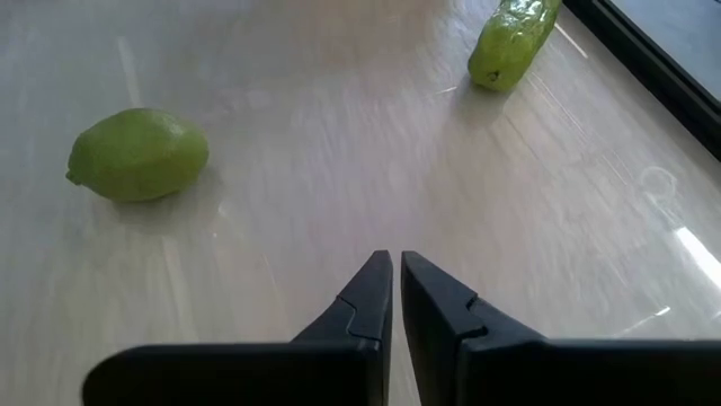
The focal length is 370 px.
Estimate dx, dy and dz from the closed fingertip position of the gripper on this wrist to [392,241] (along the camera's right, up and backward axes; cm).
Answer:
(0.4, -0.3, -9.4)

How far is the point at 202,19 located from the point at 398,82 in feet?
0.500

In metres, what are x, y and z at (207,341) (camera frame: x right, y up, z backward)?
(-0.074, -0.063, -0.168)

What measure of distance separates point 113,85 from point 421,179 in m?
0.204

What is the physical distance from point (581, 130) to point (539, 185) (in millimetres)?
67

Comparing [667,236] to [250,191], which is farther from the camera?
[667,236]

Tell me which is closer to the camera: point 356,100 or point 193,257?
point 193,257

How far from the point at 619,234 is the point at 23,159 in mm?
349

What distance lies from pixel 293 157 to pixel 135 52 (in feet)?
0.448

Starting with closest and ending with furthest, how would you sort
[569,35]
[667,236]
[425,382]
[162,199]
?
1. [425,382]
2. [162,199]
3. [667,236]
4. [569,35]

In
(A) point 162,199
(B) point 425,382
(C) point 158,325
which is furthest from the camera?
(A) point 162,199

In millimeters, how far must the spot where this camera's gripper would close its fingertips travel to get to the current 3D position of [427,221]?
107

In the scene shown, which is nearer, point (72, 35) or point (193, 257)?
point (193, 257)

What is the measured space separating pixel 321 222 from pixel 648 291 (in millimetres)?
192

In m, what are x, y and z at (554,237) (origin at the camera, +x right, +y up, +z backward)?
(0.113, -0.020, -0.219)

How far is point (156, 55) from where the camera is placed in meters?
0.245

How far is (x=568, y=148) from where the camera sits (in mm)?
253

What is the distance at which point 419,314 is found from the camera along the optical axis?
81 millimetres

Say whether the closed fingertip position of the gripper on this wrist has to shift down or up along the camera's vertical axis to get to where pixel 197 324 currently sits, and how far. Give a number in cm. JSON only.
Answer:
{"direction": "down", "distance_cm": 3.8}

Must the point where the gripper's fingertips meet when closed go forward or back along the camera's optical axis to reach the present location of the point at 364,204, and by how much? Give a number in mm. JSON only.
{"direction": "forward", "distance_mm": 103}

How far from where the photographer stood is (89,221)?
0.187 m

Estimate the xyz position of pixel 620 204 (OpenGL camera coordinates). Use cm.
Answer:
(16.5, -0.1, -23.6)

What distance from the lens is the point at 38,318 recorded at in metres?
0.164

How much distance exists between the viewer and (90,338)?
0.163 meters

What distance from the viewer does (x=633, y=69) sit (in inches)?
11.70

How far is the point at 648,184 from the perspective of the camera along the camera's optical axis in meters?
0.248

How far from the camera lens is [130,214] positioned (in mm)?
192
